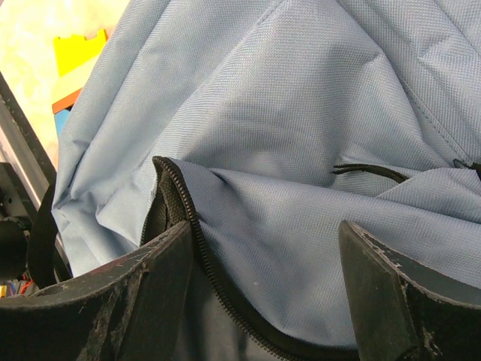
Does the bag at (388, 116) appear on the left or right relative to the tool tip?
Answer:
right
How far is the bag beyond where the jaws currently end, along the gripper axis? I need it in cm.
Answer:
3.9
